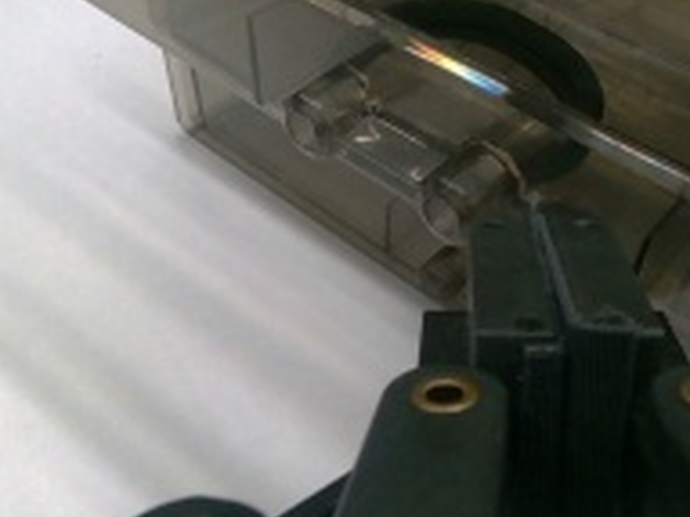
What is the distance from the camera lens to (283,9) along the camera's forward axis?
0.414 ft

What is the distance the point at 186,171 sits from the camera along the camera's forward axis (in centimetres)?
23.3

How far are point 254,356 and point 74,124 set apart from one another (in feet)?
0.34

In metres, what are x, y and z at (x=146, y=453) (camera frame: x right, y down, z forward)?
(-0.041, 0.041, 0.175)

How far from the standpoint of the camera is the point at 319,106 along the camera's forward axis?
111mm

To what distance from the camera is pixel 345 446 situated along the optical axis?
174 millimetres

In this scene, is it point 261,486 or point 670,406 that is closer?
point 670,406

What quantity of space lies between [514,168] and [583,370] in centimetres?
3.2

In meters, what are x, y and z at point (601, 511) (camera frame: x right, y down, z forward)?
(0.025, 0.025, 0.075)

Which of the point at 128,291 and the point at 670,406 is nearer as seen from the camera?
the point at 670,406

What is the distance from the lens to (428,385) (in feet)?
0.24

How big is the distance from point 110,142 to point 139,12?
7.4 centimetres

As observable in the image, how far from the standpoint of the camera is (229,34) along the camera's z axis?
5.89 inches

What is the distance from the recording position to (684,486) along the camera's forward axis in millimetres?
60

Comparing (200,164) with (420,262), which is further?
(200,164)

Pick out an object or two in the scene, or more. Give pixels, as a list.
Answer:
- clear latch (402, 124)
- black ring (525, 56)

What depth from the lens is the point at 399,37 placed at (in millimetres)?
102

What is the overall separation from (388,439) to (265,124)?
0.515 ft
